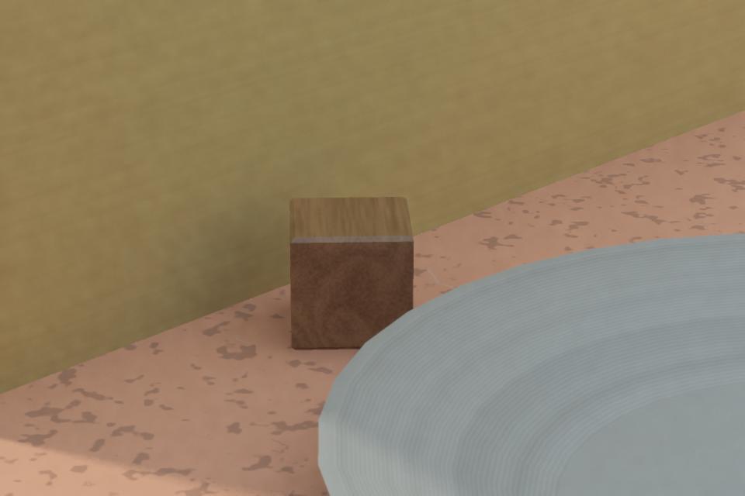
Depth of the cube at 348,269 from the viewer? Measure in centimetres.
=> The cube at 348,269 is at a depth of 51cm.
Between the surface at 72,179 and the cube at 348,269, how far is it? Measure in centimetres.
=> The segment joining the cube at 348,269 and the surface at 72,179 has a length of 7cm.
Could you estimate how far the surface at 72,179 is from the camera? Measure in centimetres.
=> The surface at 72,179 lies at roughly 49cm from the camera.
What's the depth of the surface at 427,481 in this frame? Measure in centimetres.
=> The surface at 427,481 has a depth from the camera of 42cm.
